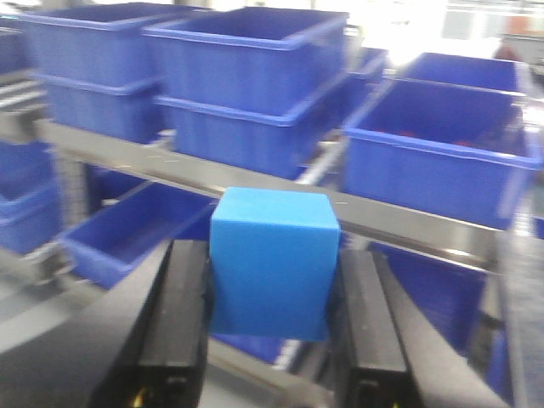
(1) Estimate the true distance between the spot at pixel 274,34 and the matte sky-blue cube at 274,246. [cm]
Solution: About 135.5 cm.
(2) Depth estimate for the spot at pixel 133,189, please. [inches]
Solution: Its depth is about 79.7 in.
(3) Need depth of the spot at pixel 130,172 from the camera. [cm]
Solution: The camera is 123.5 cm from the spot at pixel 130,172.
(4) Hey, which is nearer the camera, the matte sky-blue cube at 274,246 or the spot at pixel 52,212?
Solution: the matte sky-blue cube at 274,246
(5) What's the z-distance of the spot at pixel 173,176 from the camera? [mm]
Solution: Estimated at 1151 mm.
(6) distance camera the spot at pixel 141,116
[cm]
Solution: I'd say 112.4 cm.
